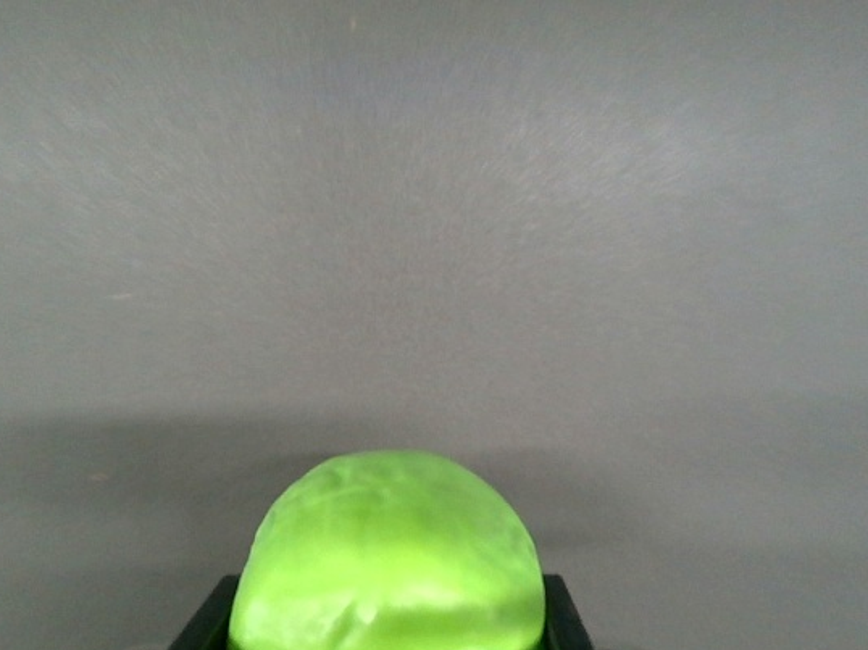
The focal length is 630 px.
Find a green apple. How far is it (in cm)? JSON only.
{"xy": [389, 616], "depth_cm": 11.5}
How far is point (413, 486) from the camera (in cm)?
13.2
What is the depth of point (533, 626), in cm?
12.5
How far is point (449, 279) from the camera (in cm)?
21.4
